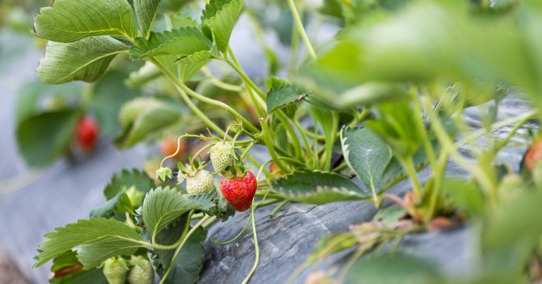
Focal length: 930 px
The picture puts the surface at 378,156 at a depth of 26.8 inches.
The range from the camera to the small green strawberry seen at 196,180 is 28.9 inches.
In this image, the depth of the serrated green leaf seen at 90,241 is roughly 27.7 inches.
